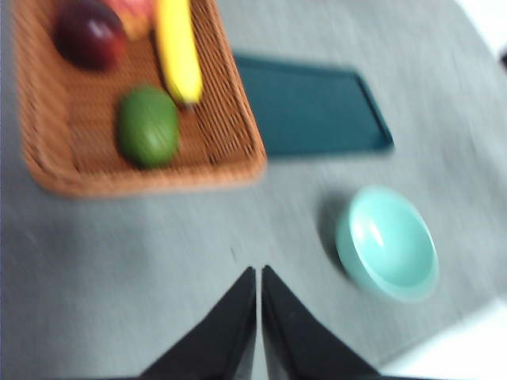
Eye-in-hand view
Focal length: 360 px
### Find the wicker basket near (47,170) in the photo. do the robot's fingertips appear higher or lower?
Lower.

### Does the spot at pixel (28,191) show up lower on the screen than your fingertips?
No.

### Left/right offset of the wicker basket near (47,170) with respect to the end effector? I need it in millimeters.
Left: 149 millimeters.

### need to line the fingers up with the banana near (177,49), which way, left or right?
Left.

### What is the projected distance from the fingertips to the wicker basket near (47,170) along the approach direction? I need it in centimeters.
13.8 centimeters.

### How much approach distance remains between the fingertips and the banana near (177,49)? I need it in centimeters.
30.0 centimeters.

